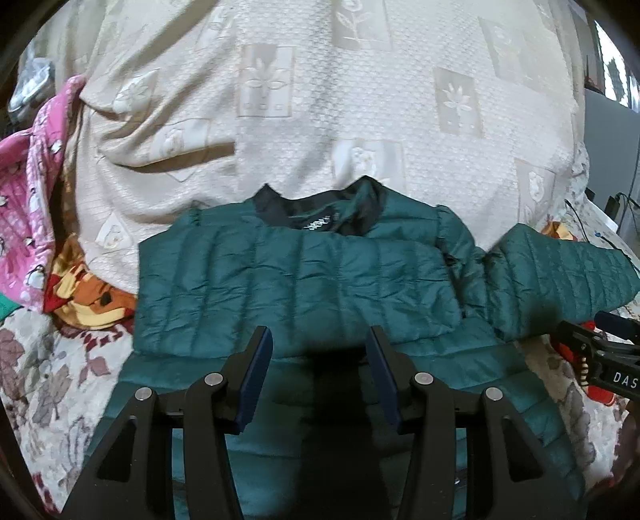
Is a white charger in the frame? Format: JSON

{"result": false}

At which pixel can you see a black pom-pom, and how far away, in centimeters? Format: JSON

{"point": null, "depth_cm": null}

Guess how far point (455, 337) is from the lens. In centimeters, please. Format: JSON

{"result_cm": 23.0}

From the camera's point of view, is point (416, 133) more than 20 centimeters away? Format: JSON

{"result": true}

